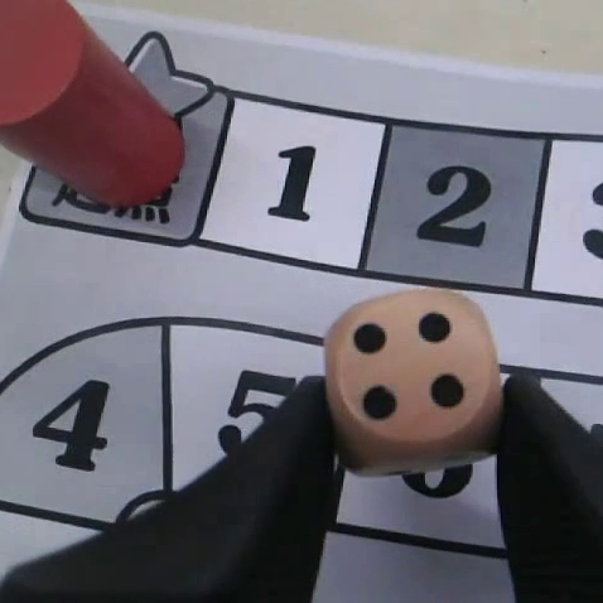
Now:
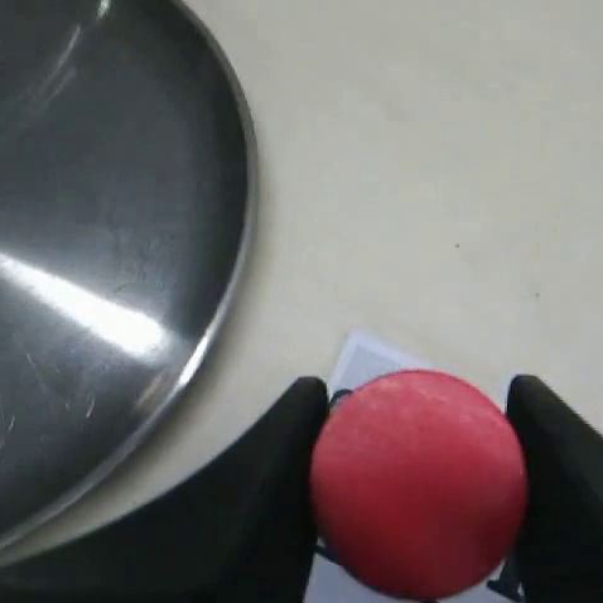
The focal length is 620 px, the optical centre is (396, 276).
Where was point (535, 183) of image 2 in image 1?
out of view
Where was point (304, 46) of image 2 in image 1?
out of view
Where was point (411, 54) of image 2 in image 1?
out of view
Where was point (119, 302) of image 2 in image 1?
out of view
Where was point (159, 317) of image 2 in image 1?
out of view
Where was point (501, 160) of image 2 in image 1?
out of view
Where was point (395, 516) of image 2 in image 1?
out of view
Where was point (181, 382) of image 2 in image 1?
out of view
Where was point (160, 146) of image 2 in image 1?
out of view
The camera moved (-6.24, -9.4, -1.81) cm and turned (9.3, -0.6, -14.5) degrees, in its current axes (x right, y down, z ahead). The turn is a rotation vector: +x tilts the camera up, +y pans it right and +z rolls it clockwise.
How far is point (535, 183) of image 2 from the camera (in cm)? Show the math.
Match in image 1: out of view, so can't triangulate
Depth by eye: about 24.8 cm
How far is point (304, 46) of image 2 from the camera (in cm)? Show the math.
Match in image 1: out of view, so can't triangulate
Depth by eye: about 26.7 cm
